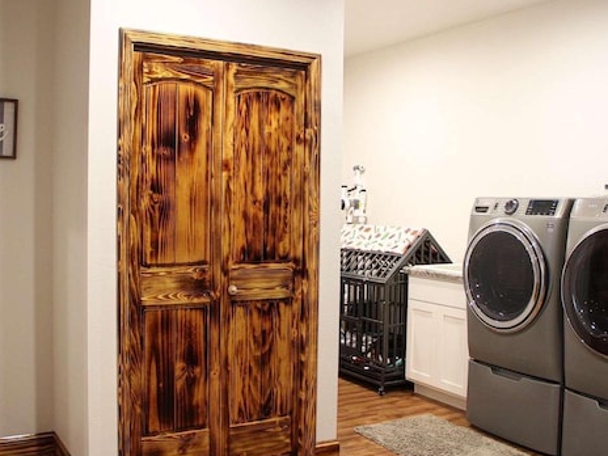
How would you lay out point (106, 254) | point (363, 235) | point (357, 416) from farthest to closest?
point (363, 235) → point (357, 416) → point (106, 254)

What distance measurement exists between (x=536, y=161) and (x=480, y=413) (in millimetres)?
1889

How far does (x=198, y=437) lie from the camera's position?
3.14 meters

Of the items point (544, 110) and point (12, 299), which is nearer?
point (12, 299)

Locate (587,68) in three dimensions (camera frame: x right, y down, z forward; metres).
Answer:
(1.89, -1.06, 4.44)

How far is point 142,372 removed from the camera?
9.84 ft

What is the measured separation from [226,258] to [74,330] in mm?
801

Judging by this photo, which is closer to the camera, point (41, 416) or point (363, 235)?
point (41, 416)

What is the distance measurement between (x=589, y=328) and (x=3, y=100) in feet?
10.5

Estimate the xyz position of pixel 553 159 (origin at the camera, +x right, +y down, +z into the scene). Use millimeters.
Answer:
(1748, -483, 4669)

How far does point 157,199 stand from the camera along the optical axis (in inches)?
119

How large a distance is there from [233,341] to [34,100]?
1650mm

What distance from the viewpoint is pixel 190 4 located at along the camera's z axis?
3.06m

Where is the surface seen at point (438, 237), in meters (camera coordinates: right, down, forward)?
(1.13, 0.08, 5.60)

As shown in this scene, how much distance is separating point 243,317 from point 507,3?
309 cm

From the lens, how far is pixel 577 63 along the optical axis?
4.50 meters

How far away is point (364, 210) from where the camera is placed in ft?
20.0

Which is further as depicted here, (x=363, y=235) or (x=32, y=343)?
(x=363, y=235)

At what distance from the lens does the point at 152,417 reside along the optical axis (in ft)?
9.94

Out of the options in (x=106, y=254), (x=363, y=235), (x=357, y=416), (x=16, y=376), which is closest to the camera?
(x=106, y=254)

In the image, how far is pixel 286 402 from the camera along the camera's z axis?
11.1 ft

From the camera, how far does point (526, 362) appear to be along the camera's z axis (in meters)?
3.68

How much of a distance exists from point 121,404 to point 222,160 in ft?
4.00
